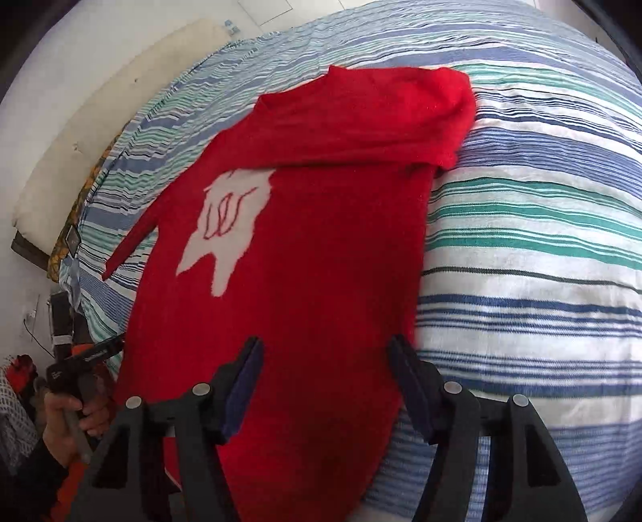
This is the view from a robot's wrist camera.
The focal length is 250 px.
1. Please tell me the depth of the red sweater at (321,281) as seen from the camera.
Somewhere near 154 mm.
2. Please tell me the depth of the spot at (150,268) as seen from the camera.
Somewhere near 301 mm.
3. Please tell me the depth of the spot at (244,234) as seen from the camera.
Somewhere near 213 mm.
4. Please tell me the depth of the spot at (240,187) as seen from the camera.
Somewhere near 259 mm.
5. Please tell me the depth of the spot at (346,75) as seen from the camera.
Somewhere near 269 mm.
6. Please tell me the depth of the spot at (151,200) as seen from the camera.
Somewhere near 494 mm.
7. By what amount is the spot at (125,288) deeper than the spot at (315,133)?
By about 116 mm.
